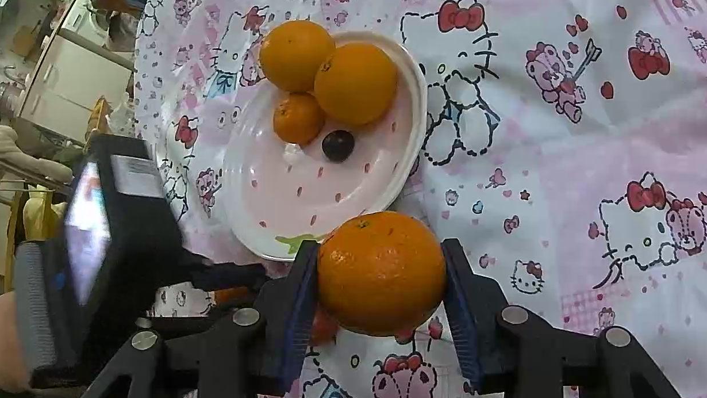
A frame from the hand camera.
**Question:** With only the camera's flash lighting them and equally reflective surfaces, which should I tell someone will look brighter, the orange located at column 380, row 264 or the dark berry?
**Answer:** the orange

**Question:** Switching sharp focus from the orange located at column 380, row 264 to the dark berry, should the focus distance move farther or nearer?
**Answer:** farther

